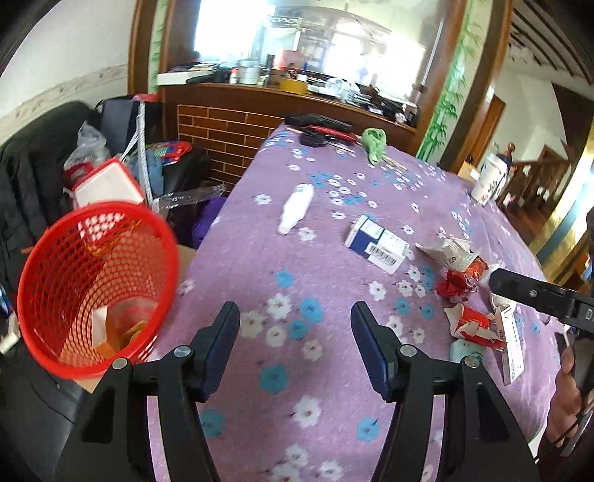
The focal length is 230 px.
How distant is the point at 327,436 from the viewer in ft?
0.439

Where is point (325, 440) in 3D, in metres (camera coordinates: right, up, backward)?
(0.023, -0.153, -0.131)

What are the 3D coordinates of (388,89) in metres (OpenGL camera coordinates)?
(0.421, 0.720, -0.795)

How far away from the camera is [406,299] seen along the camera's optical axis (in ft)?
0.821

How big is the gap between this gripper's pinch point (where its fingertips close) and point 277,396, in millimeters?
89

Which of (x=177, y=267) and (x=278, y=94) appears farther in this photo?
(x=278, y=94)

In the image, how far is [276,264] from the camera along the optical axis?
0.248 m

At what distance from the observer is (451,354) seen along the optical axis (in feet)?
0.644

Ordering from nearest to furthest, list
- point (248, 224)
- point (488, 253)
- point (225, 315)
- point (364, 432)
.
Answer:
point (225, 315) → point (364, 432) → point (248, 224) → point (488, 253)

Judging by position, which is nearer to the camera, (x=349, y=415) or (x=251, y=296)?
(x=349, y=415)

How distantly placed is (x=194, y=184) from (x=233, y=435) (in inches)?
37.82

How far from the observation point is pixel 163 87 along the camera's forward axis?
76.6 cm

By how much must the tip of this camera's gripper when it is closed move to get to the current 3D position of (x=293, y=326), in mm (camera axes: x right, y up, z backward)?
(-2, -39, -71)

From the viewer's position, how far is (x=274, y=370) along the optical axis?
0.169 meters

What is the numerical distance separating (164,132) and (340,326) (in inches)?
49.06

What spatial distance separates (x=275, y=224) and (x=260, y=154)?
220 mm

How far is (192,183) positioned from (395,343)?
0.976 meters

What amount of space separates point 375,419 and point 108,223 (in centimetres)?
35.8

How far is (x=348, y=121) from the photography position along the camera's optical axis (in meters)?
0.767

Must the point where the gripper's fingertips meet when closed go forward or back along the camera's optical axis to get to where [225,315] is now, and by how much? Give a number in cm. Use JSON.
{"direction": "back", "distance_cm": 2.8}

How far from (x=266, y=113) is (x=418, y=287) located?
832 millimetres

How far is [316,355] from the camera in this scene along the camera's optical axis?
7.32 inches

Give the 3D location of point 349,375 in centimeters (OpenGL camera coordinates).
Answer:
(4.8, -11.5, -17.7)

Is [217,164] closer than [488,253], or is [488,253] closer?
[488,253]

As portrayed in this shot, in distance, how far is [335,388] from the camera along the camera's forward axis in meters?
0.166

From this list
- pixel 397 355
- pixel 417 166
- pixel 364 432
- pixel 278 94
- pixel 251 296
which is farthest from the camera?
pixel 278 94

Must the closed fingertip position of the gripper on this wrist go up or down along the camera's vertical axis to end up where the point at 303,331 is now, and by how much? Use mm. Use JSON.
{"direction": "down", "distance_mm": 43}
